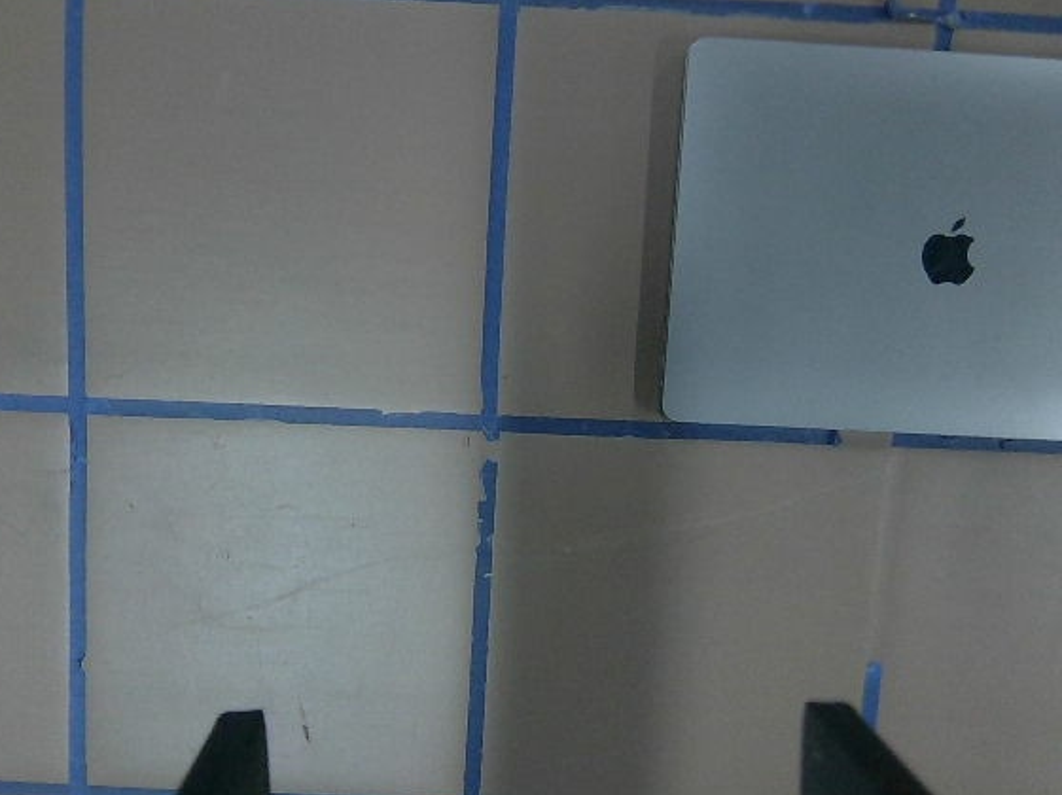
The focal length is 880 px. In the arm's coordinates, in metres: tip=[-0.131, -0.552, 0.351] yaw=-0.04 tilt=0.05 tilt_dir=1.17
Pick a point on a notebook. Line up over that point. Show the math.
Notebook: pixel (866, 239)
Going straight down, the gripper lands at: (477, 466)
Offset right in the image ≈ 0.223 m
Offset up in the image ≈ 0.127 m
Image right, in the arm's axes = (cos(yaw), sin(yaw)) = (cos(-0.04), sin(-0.04)) = (0.999, -0.040)
Image up, in the arm's axes = (-sin(yaw), cos(yaw)) = (0.040, 0.999)
Move = offset right × image right + offset up × image up = 0.223 × (0.999, -0.040) + 0.127 × (0.040, 0.999) = (0.228, 0.118) m
Goal = tip + move = (-0.131, -0.552) + (0.228, 0.118) = (0.097, -0.434) m
Distance to move = √(0.228² + 0.118²) = 0.257 m
Already lined up (within 0.02 m)? 0.257 ≥ 0.02, so no
